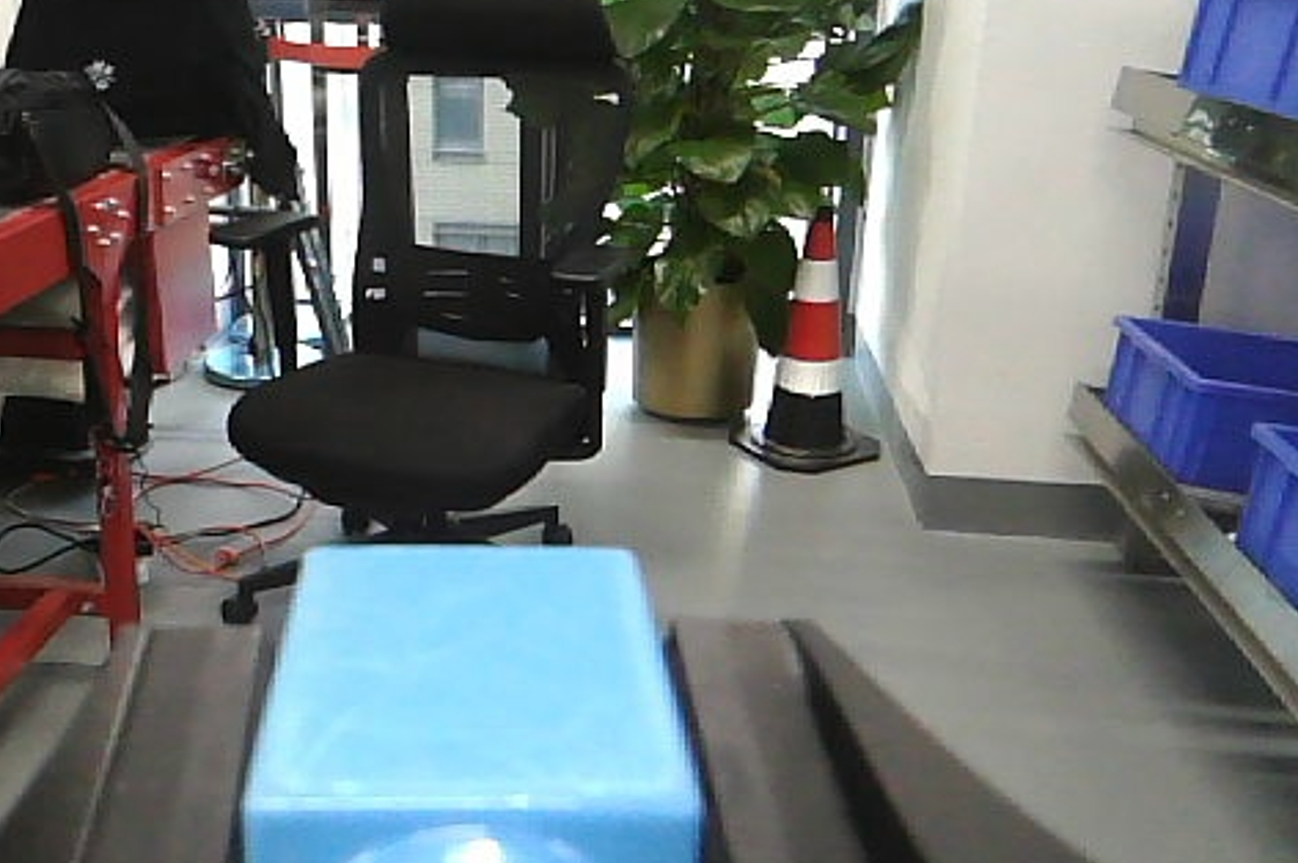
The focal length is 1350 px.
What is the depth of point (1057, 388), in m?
2.405
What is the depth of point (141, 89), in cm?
223.8
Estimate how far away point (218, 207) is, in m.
2.416
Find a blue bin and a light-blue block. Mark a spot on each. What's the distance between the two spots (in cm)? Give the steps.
Blue bin: at (1266, 39), depth: about 166.1 cm
Light-blue block: at (471, 803), depth: about 8.3 cm
Difference across the image: about 106.5 cm
Depth difference = 166.1 - 8.3 = 157.8 cm
Straight-line distance = sqrt(difference across the image^2 + depth difference^2) = sqrt(106.5^2 + 157.8^2) = 190.4 cm
